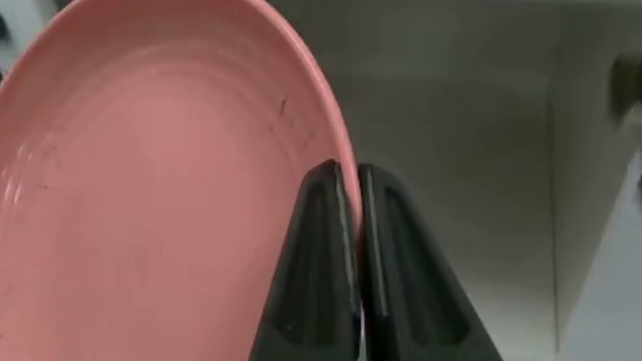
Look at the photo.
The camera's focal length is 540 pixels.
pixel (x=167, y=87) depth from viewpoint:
6.9 in
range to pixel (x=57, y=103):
7.5 in
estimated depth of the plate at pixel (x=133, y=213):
7.1 in
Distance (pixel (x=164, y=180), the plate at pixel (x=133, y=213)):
0.7 in
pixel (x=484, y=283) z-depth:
21.0 in
